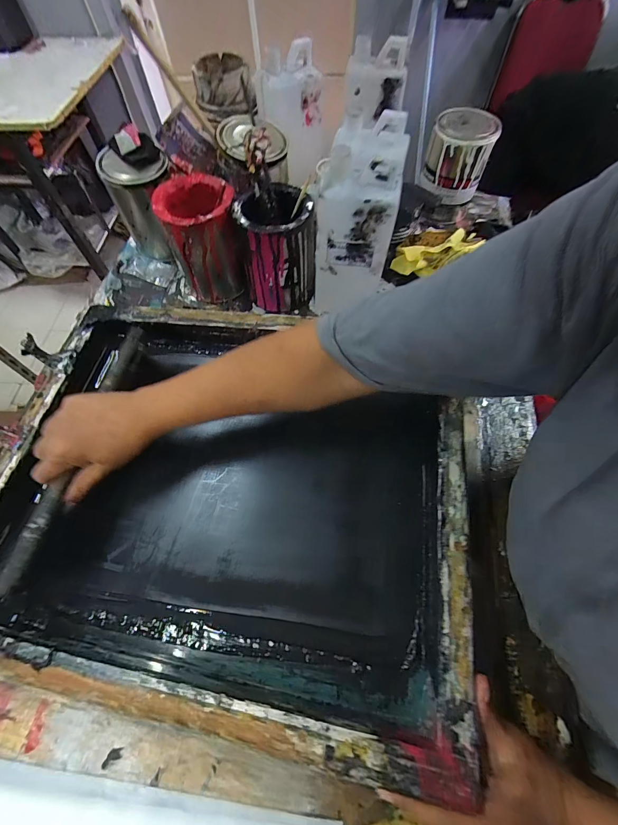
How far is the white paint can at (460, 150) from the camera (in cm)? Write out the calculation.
Edge pixels: (483, 110), (443, 203)
Actual size ≈ 18.2 cm
Size in the image = √((483 - 443)² + (203 - 110)²) = 101 px
Focal length ≈ 330 px
Depth = focal length × actual size / size in the image = 330 × 18.2 / 101 = 59.5 cm
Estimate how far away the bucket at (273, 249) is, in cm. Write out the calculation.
Edge pixels: (273, 182), (273, 313)
Actual size ≈ 19.8 cm
Size in the image = 313 - 182 = 131 px
Depth = focal length × actual size / size in the image = 330 × 19.8 / 131 = 49.9 cm
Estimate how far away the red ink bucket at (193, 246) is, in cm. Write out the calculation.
Edge pixels: (191, 173), (208, 304)
Actual size ≈ 20.3 cm
Size in the image = √((208 - 191)² + (304 - 173)²) = 132 px
Depth = focal length × actual size / size in the image = 330 × 20.3 / 132 = 50.8 cm
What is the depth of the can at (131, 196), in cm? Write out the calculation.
Edge pixels: (109, 140), (172, 261)
Actual size ≈ 23.1 cm
Size in the image = √((172 - 109)² + (261 - 140)²) = 136 px
Depth = focal length × actual size / size in the image = 330 × 23.1 / 136 = 56.1 cm
